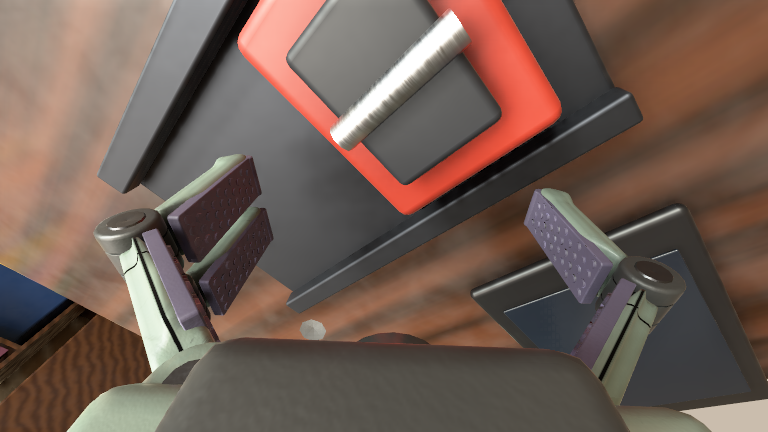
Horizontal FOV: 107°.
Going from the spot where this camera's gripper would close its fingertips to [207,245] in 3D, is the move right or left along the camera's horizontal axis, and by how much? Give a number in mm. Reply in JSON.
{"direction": "left", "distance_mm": 63}

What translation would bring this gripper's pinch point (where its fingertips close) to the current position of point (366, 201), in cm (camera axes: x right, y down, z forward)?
(-1.5, -0.3, 4.2)

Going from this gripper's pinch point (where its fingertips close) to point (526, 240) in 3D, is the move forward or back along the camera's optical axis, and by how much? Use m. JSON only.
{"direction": "forward", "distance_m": 0.050}

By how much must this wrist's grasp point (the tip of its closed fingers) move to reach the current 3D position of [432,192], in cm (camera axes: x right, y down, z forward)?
(1.4, -0.3, -1.8)

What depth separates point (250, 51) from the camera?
0.308ft

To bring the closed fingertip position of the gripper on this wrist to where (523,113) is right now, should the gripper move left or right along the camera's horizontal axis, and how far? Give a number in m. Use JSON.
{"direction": "right", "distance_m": 0.040}

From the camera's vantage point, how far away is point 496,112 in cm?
8.4

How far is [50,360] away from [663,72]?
1844mm

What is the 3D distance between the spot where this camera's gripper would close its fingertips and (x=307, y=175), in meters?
0.06

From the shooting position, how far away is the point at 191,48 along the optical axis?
0.12m

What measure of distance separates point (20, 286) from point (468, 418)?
2.48 metres

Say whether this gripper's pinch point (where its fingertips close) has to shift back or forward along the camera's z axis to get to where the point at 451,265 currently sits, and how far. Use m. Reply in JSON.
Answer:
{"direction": "forward", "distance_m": 0.072}

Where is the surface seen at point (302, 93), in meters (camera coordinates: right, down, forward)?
(-0.028, -0.042, 0.099)

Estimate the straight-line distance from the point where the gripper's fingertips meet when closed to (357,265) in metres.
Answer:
0.07

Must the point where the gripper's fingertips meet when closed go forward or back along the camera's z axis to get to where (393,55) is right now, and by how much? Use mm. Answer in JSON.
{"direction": "back", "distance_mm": 54}

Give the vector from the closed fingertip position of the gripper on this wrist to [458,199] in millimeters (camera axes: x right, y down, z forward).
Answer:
(34, -3, 17)

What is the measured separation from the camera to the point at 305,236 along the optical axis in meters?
0.20

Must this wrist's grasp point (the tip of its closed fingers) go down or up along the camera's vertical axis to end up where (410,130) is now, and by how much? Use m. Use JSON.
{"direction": "up", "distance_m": 0.021}

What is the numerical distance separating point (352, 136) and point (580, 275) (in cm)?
8.7

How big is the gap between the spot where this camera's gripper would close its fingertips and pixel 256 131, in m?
0.09
